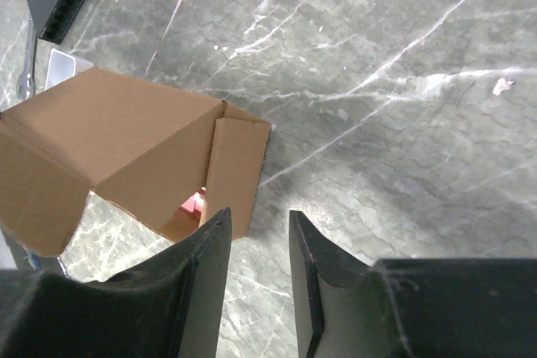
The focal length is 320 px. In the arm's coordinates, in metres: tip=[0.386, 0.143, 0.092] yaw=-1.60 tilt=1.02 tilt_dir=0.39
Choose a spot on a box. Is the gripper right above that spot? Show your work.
Box: at (121, 137)
Where the gripper would land: (333, 207)
Offset right in the image ≈ -0.087 m
Offset up in the image ≈ 0.042 m
Image right, in the arm's axes = (cos(yaw), sin(yaw)) = (cos(-1.60), sin(-1.60)) = (-0.029, -1.000)
Image up, in the arm's axes = (-sin(yaw), cos(yaw)) = (1.000, -0.029)
Move = offset right × image right + offset up × image up = -0.087 × (-0.029, -1.000) + 0.042 × (1.000, -0.029) = (0.045, 0.086) m
Target = tip + move = (0.386, 0.143) + (0.045, 0.086) = (0.431, 0.229) m
Distance to move = √(0.045² + 0.086²) = 0.097 m
Lined up (within 0.02 m)? 0.097 ≥ 0.02, so no
